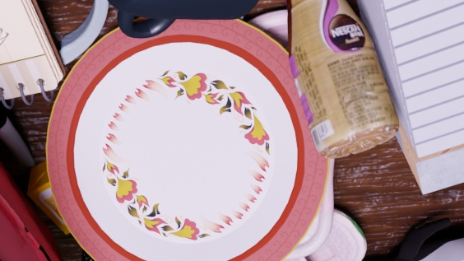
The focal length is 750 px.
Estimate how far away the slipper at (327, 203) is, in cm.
63.6
